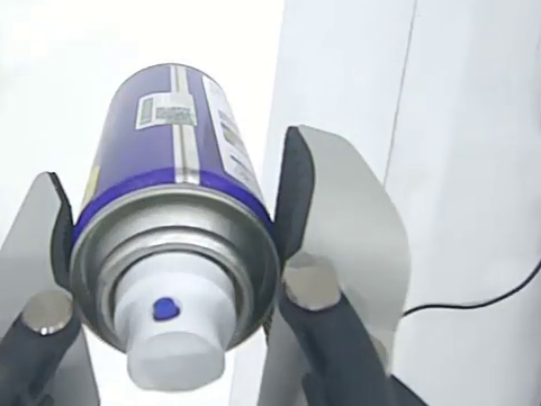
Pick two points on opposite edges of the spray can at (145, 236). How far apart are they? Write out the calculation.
Real span ~ 3.8 cm
Edges: (71, 262), (261, 197)
Apparent span = sqrt((261 - 71)**2 + (262 - 197)**2) = 201 px
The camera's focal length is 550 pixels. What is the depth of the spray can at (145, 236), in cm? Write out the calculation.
Depth = focal length * real span / apparent span = 550 * 3.8 / 201 = 10.4 cm
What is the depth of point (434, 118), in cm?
110.3
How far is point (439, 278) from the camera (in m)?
1.15
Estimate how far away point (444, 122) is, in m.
1.11
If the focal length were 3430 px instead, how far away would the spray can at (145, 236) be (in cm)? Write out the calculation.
Depth = focal length * real span / apparent span = 3430 * 3.8 / 201 = 64.8 cm
